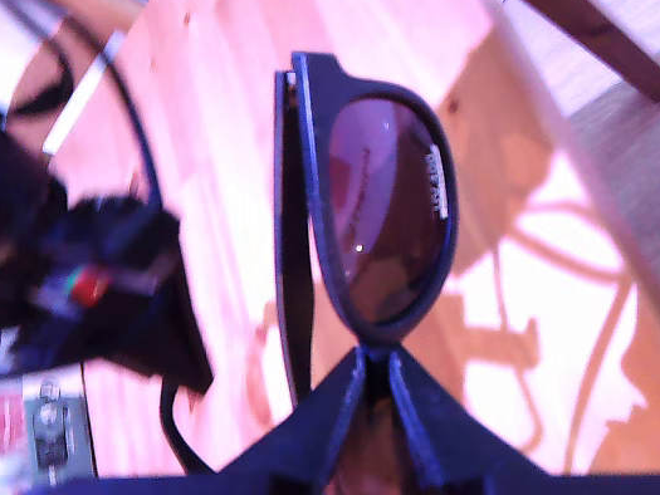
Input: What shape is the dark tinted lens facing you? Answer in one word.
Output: Oval
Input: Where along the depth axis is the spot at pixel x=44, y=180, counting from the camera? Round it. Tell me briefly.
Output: 19 centimetres.
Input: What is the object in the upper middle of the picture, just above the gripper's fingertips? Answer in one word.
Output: Sunglasses
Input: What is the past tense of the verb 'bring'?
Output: The past tense of 'bring' is 'brought'.
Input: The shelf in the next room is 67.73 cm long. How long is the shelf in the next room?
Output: The shelf in the next room is 67.73 cm long.
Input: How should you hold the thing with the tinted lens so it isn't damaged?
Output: Grip the frame gently, avoiding the lens.
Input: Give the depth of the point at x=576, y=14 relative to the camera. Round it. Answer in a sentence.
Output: I'd estimate 65 centimetres.
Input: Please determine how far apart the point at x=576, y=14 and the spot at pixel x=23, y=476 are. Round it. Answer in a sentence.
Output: That's roughly 73 centimetres.
